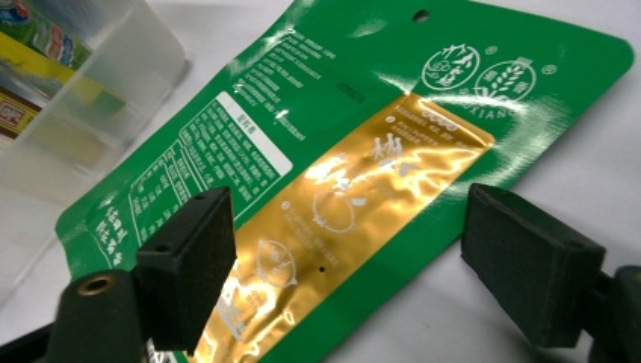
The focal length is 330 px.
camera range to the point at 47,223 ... 198 mm.
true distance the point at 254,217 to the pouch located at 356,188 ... 42 mm.
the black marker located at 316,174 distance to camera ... Black marker not found.
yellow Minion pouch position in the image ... Yellow Minion pouch not found.
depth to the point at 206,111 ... 182 mm.
